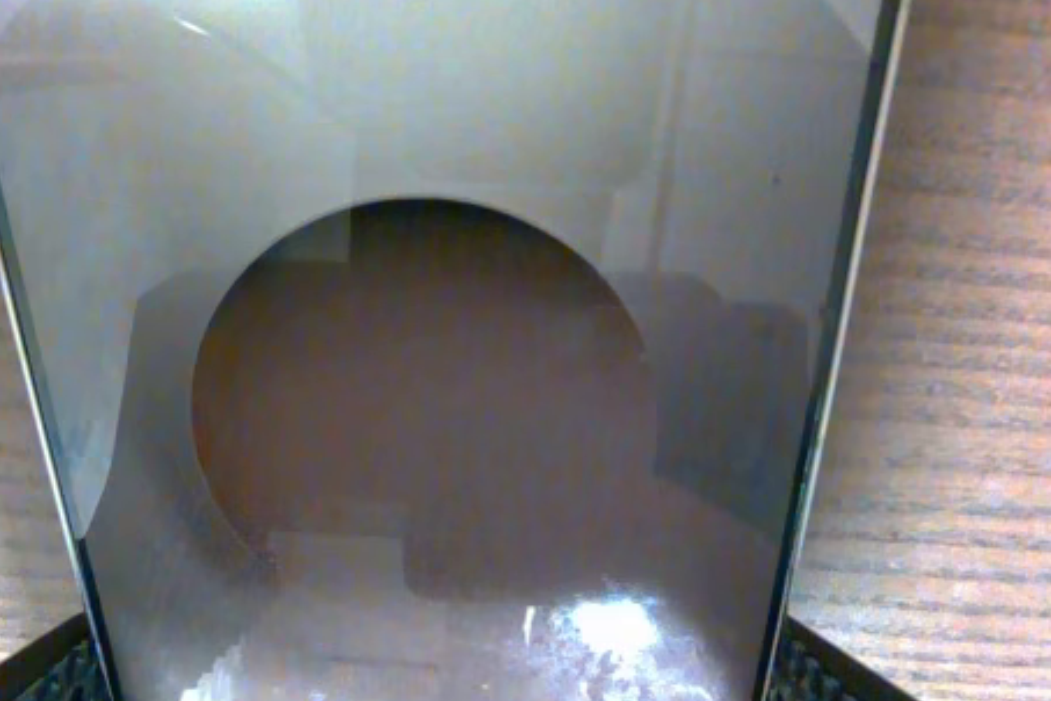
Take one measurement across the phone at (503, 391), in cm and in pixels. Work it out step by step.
Real span ~ 8.2 cm
Opposite edges: (31, 391), (829, 391)
Apparent span = 829 - 31 = 798 px
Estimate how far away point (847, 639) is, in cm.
9.5
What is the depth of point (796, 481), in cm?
8.0
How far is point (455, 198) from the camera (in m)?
0.067
